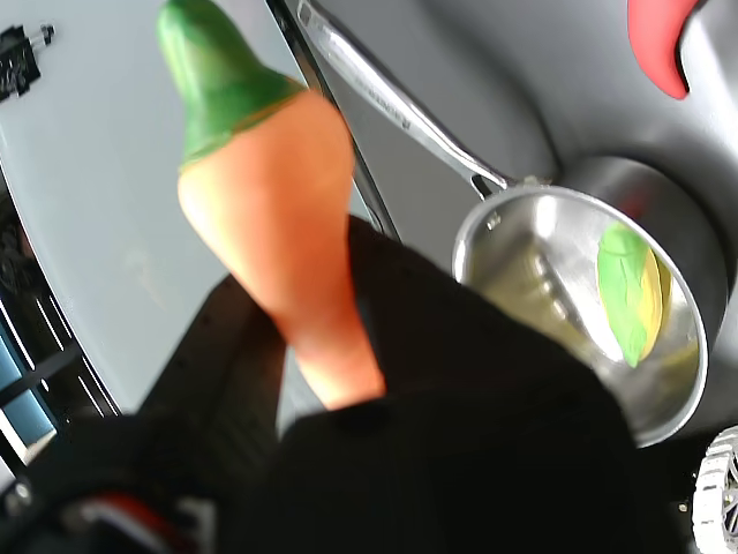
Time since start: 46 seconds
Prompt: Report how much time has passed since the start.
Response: 46 seconds have passed since the start.

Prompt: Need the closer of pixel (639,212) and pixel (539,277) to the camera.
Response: pixel (639,212)

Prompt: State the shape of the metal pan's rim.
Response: The pan's rim is round.

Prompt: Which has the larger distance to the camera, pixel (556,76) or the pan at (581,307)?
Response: pan at (581,307)

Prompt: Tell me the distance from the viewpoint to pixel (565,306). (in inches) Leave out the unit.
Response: 16.3

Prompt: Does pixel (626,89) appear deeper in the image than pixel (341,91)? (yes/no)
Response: No

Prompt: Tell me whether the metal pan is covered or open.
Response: Open, with no lid

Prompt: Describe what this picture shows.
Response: A dark gripper holds an orange vegetable-shaped object with a green top, near a metal pan with a green and yellow object inside it.

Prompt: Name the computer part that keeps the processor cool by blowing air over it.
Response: A fan keeps the processor cool by blowing air over it.

